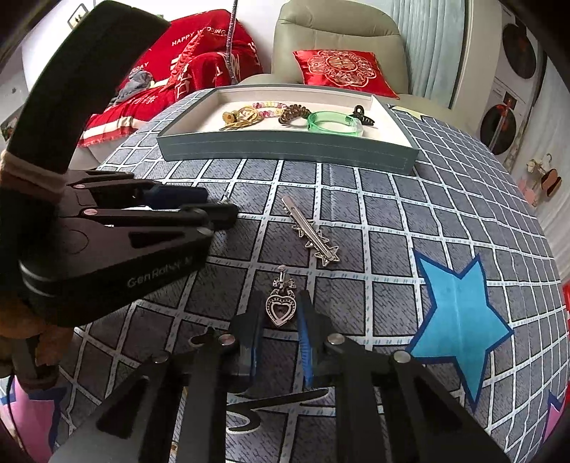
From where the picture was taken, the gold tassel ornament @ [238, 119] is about 27 centimetres away.
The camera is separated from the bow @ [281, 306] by 13 centimetres.
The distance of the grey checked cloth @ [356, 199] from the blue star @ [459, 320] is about 13 centimetres.
